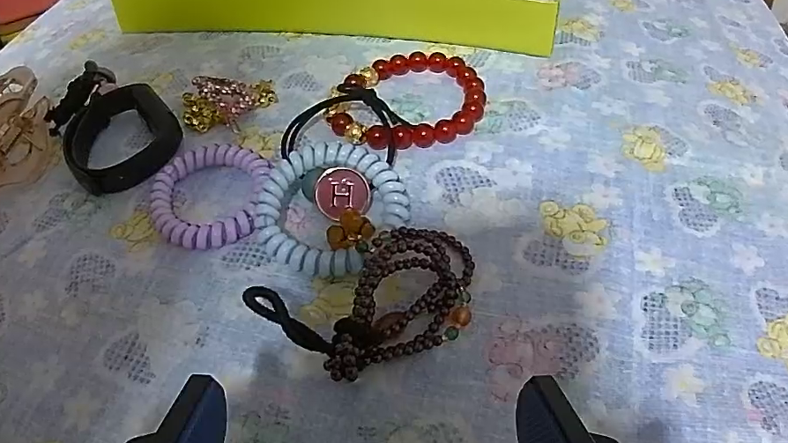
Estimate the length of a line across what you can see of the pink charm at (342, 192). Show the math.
True size ≈ 2.0 cm
Edges: (315, 199), (370, 185)
Apparent size = sqrt((370 - 315)^2 + (199 - 185)^2) = 57 px
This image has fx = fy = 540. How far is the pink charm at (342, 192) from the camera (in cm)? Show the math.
Distance = focal length * true size / apparent size = 540 * 2.0 / 57 = 18.9 cm
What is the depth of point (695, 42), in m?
0.273
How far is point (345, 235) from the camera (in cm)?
18.2
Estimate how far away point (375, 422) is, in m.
0.149
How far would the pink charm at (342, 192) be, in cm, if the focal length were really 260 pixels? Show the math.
Distance = focal length * true size / apparent size = 260 * 2.0 / 57 = 9.1 cm
